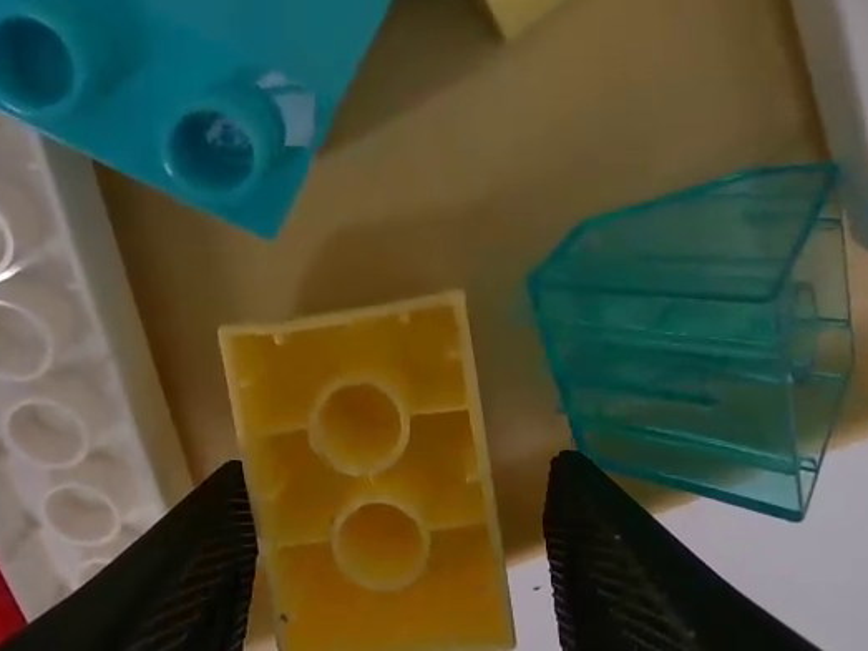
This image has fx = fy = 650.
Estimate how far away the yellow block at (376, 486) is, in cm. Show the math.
Physical size ~ 3.0 cm
Edges: (253, 506), (488, 469)
Apparent size = sqrt((488 - 253)**2 + (506 - 469)**2) = 238 px
Depth = focal length * physical size / apparent size = 650 * 3.0 / 238 = 8.2 cm
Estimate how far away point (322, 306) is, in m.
0.099
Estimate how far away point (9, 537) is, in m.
0.101
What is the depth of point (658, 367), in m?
0.088
